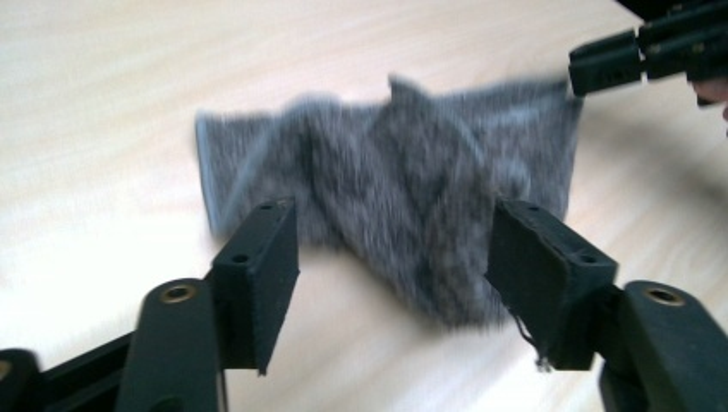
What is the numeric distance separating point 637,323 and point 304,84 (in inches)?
9.28

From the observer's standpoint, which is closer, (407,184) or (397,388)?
(397,388)

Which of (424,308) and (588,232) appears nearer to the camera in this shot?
(424,308)

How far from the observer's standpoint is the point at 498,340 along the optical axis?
7.39 inches

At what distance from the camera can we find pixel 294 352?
164mm

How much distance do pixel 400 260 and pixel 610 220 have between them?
164 mm

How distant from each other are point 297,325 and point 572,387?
14.0 centimetres

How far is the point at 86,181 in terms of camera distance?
0.184m

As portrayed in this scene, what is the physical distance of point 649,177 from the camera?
0.945 ft

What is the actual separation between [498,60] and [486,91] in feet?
0.187

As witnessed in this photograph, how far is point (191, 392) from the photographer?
4.8cm

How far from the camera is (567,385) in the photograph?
18.4cm

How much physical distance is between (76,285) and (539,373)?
0.217m

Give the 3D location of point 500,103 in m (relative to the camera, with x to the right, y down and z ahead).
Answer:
(0.104, -0.078, 0.285)

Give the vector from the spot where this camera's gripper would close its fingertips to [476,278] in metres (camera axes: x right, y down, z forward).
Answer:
(0.043, 0.026, 0.060)

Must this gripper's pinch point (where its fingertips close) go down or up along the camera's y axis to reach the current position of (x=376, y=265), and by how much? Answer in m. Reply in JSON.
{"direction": "down", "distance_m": 0.022}

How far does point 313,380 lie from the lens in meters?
0.160

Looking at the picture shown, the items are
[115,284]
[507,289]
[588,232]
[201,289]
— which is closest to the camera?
[201,289]

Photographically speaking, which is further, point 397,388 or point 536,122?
point 536,122

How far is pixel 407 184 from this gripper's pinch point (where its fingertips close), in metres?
0.089

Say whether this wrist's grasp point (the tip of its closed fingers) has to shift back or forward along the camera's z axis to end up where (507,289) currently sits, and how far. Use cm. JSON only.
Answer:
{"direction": "back", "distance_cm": 2.0}

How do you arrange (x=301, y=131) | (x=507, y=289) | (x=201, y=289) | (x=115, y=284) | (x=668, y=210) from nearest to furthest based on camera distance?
1. (x=201, y=289)
2. (x=507, y=289)
3. (x=115, y=284)
4. (x=301, y=131)
5. (x=668, y=210)

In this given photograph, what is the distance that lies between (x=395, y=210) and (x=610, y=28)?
0.397 meters

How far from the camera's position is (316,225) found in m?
0.196

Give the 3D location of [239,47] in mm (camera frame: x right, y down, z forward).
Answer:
(-88, -112, 260)

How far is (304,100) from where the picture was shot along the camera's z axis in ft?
0.795

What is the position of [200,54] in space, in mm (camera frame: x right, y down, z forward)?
(-110, -102, 248)
